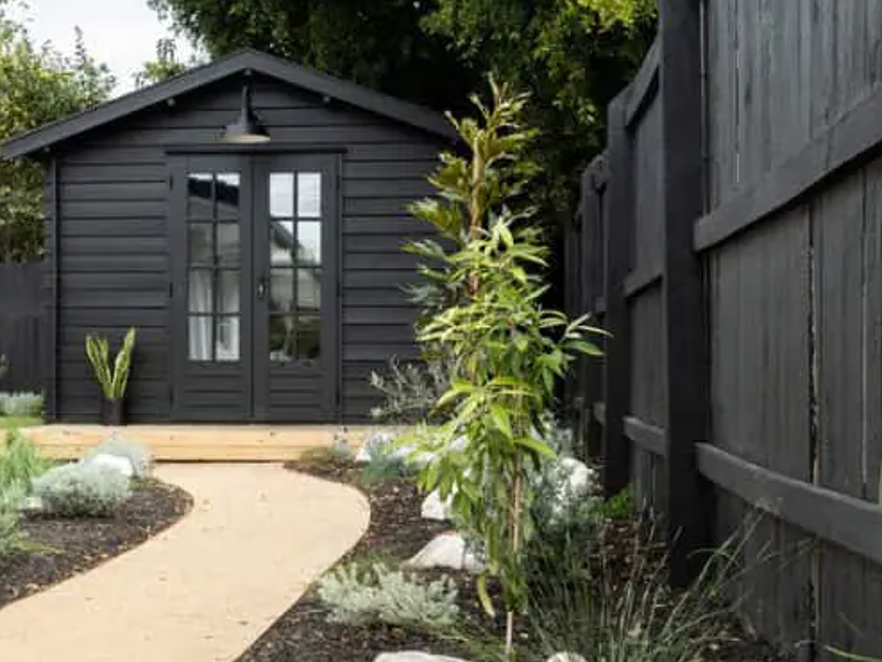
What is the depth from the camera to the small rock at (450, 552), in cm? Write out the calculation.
Opposite edges: (408, 563), (483, 564)
Actual span across the line of sight ≈ 28.8 cm
Span in the image = √((483 - 408)² + (564 - 563)²) = 75 px
Focal length ≈ 1490 px
Distance from the camera = focal length · actual span / span in the image = 1490 · 28.8 / 75 = 572.2 cm
